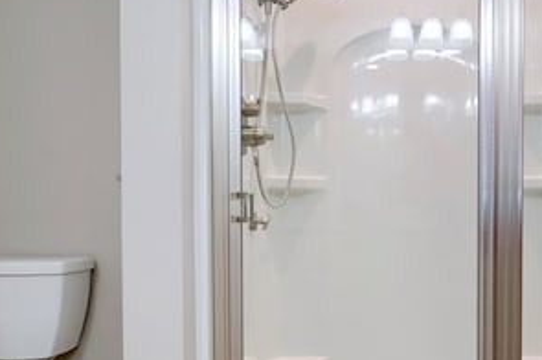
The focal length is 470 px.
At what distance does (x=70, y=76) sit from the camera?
6.69ft

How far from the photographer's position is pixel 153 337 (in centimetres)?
101

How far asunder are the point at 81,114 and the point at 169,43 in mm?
1107

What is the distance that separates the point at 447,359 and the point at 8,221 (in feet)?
5.86

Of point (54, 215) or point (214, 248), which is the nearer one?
point (214, 248)

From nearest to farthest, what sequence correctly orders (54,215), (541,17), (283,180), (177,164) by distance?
(177,164)
(541,17)
(283,180)
(54,215)

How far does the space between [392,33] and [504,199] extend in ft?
3.46

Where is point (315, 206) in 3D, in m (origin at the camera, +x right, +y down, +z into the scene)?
(0.19, 0.11, 1.85)

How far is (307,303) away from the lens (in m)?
1.82

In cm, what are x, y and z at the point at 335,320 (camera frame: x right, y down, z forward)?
(27, 57, 183)

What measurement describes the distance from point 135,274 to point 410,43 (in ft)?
4.61

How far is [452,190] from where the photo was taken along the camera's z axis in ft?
5.62

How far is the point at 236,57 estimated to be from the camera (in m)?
1.17

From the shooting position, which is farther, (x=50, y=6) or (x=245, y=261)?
(x=50, y=6)

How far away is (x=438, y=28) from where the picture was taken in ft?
5.92

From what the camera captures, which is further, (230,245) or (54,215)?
(54,215)

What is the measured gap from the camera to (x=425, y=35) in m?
1.84

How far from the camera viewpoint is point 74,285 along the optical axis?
183 centimetres

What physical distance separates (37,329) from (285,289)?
863 mm

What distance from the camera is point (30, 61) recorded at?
2.06m

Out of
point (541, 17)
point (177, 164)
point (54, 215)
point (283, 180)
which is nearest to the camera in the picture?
point (177, 164)

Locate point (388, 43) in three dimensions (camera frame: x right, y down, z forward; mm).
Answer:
(489, -545, 1893)

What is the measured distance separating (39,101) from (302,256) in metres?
1.19
